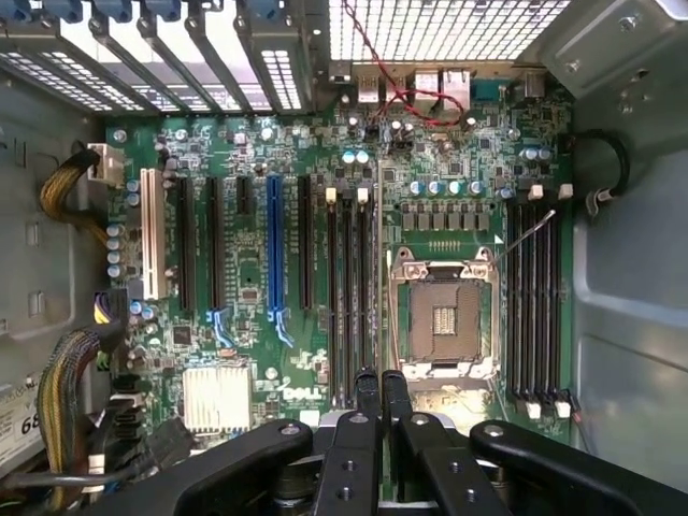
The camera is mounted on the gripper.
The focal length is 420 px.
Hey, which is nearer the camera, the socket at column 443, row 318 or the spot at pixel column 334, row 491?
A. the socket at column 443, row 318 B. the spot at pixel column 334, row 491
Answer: B
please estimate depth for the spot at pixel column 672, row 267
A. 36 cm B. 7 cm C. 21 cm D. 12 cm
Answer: C
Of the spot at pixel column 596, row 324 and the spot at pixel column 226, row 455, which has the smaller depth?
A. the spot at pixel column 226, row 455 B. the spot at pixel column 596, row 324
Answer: A
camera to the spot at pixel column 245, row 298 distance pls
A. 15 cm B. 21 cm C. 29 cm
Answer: C
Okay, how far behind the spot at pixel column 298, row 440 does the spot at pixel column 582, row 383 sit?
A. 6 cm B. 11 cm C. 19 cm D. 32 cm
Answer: C
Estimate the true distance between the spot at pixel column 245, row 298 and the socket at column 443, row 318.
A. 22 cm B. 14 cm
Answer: B
